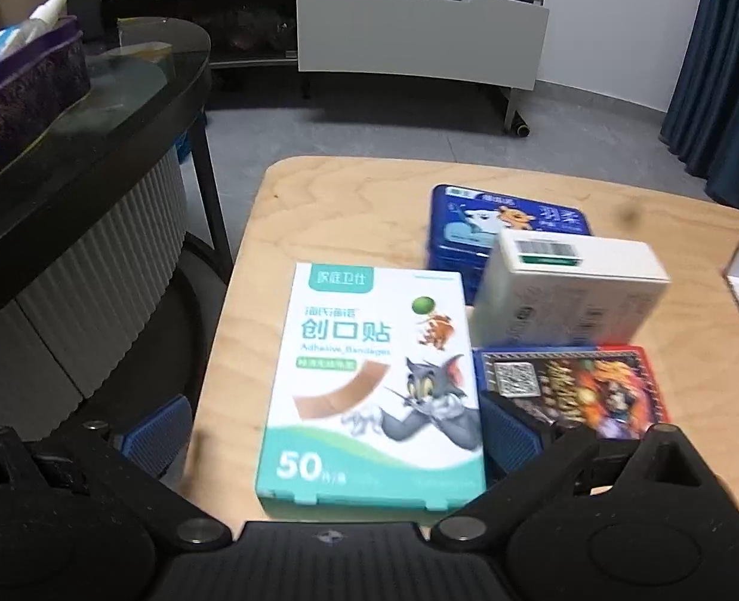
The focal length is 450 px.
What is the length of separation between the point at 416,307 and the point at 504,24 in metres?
1.02

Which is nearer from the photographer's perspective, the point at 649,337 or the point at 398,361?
the point at 398,361

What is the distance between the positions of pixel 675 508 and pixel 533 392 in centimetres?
10.6

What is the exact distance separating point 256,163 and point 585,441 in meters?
1.03

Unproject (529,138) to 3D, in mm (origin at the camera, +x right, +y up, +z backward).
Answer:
(482, 478, -1203)

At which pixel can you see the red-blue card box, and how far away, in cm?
[574,387], 16.5 cm

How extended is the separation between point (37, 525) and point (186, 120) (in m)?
0.28

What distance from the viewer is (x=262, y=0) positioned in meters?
0.94

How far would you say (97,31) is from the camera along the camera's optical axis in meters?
0.38

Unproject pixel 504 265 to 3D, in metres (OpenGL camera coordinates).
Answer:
(0.050, 0.013, -0.157)

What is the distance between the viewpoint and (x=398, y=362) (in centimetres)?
15.4

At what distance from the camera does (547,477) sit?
0.250ft

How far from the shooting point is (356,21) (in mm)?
881

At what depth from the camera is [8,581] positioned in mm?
35

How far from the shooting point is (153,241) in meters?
0.37

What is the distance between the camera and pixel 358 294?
0.17 metres

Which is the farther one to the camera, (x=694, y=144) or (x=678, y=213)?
(x=694, y=144)

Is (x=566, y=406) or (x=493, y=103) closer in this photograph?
(x=566, y=406)
